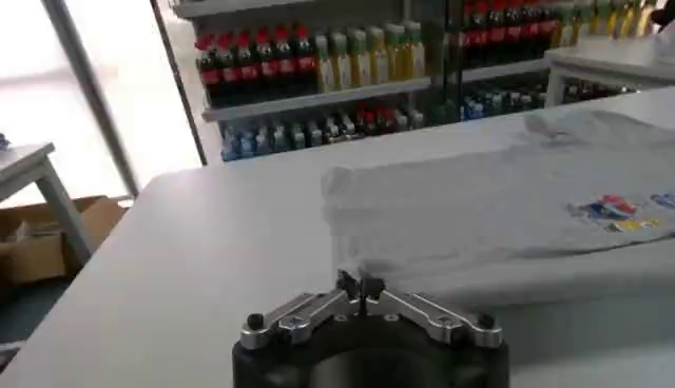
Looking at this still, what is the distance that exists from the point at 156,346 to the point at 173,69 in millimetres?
1074

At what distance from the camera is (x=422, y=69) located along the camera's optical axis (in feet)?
4.444

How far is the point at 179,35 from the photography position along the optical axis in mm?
1554

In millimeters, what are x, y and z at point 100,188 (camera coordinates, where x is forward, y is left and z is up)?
(2039, 1404, 61)

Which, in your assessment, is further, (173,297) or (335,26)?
(335,26)

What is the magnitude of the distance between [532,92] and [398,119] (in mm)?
630

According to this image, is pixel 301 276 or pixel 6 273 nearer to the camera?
pixel 301 276

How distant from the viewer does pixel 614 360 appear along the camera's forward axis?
0.755ft

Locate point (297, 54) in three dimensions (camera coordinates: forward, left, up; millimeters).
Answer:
(1277, 150, 530)

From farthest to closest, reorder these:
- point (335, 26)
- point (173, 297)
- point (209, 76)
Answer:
point (335, 26) → point (209, 76) → point (173, 297)

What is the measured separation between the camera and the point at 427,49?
1342mm

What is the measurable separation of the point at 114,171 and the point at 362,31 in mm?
1618

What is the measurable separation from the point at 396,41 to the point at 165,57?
1183 millimetres

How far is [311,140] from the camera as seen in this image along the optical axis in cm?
144.3

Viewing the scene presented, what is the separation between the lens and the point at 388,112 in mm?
1412

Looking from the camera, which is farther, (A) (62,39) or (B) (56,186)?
(A) (62,39)

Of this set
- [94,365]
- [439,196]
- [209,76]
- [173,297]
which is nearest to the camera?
[94,365]

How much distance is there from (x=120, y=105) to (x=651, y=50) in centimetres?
224.3

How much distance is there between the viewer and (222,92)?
51.22 inches

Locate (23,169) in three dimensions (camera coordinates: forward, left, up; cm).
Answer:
(84.0, 76.6, 7.1)

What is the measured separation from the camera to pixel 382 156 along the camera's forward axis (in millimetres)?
576

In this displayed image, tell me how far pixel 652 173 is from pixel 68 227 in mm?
1318

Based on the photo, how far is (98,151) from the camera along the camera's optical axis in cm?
193.5
